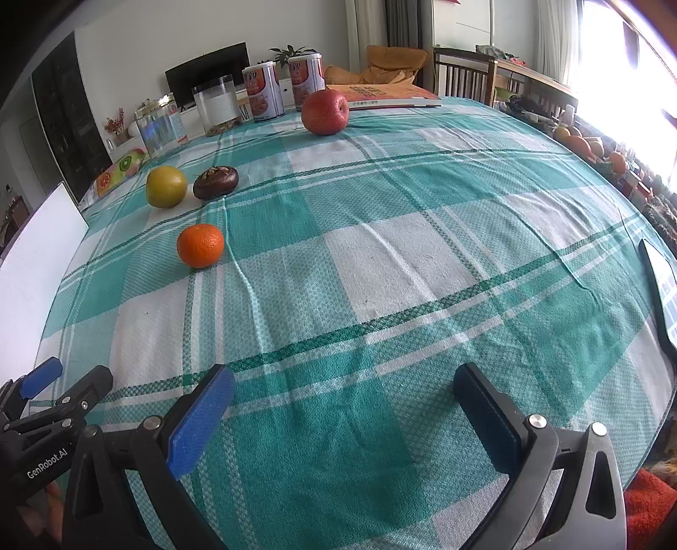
Which one's nearer, the spot at pixel (498, 250) or the spot at pixel (293, 435)?
Options: the spot at pixel (498, 250) | the spot at pixel (293, 435)
Answer: the spot at pixel (293, 435)
How much distance separates the camera from the spot at pixel (347, 89)?
Options: 41.1 cm | 75.1 cm | 22.6 cm | 137.0 cm
Answer: 41.1 cm
Work out how far the spot at pixel (342, 313) is from the camera's viewpoint.
Options: 18.9 cm | 26.7 cm | 13.4 cm | 9.4 cm
Answer: 13.4 cm
Depth to the spot at pixel (484, 314), please.
Options: 19.8 cm | 12.6 cm | 8.0 cm | 31.2 cm
Answer: 12.6 cm
Let me check the distance from the spot at pixel (484, 314) to the spot at pixel (498, 250).
Options: 5.8 cm | 3.0 cm
Answer: 5.8 cm
